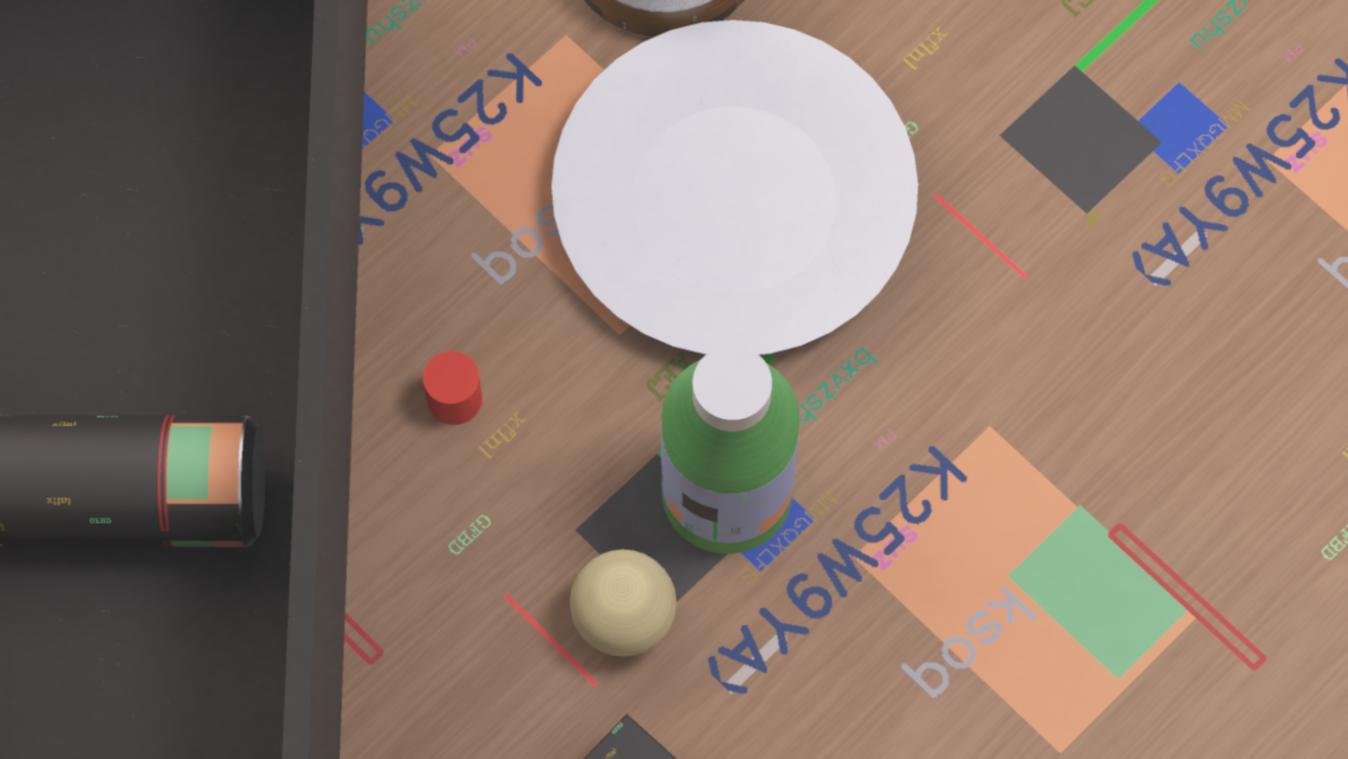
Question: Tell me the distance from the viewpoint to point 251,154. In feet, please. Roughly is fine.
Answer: Depth: 5 ft.

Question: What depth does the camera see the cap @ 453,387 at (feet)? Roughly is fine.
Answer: 5 ft from the camera.

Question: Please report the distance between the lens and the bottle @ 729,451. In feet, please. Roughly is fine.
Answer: It's about 4 ft away.

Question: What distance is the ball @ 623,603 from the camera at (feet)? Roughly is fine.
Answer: Approximately 5 ft.

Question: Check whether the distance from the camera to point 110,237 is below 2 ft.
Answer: No.

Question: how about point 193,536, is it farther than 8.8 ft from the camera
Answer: No.

